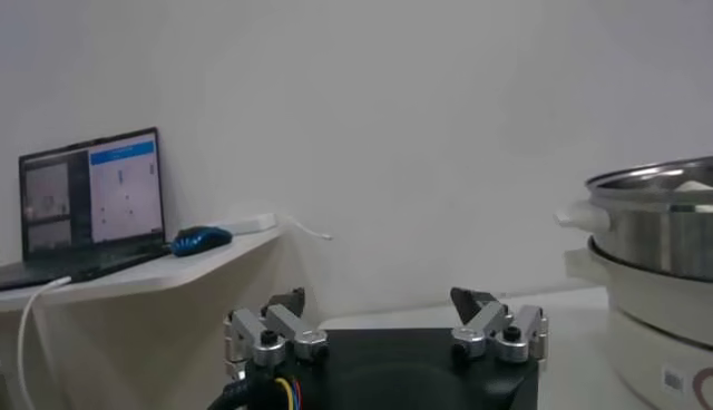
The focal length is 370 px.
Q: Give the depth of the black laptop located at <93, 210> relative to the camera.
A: about 76.3 cm
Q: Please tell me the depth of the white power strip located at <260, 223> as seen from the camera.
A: about 66.9 cm
